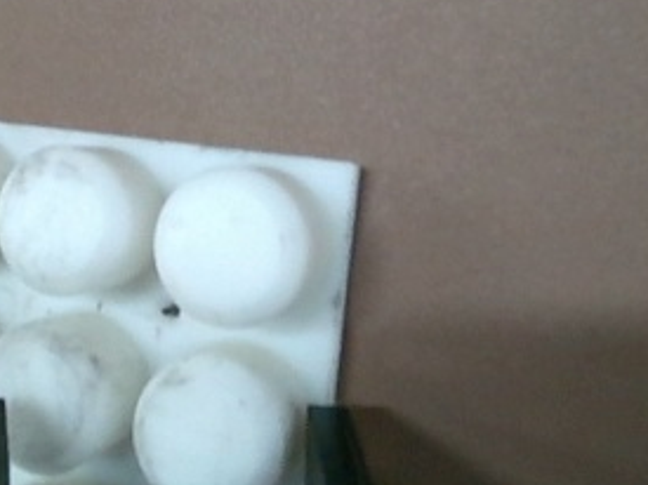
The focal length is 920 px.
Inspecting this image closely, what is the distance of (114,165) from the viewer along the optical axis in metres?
0.157

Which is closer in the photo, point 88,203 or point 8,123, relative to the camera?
point 88,203

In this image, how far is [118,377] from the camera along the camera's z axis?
15.8 cm

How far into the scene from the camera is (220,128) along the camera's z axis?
0.176m

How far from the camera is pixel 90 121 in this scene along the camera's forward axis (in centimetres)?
18.3

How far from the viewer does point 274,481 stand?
15.2 cm

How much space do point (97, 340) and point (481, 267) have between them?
6.9 centimetres

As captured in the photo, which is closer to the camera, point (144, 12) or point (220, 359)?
point (220, 359)

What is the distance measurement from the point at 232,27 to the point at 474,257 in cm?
6.3

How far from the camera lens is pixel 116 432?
6.26 inches

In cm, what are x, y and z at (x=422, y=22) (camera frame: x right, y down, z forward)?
(1.8, -4.1, 16.7)

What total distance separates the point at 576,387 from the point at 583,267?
0.020 m

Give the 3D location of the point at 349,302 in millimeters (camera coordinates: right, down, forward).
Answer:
(4, 11, 172)

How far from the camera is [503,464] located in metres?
0.168

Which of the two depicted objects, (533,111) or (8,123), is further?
(8,123)

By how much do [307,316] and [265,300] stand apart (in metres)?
0.014

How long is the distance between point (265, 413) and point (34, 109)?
0.083 meters

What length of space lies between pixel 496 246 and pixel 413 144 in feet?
0.075

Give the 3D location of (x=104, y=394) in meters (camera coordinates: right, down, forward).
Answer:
(-0.037, 0.025, 0.155)

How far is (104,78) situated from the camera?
0.597ft

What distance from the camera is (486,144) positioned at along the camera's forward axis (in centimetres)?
16.5
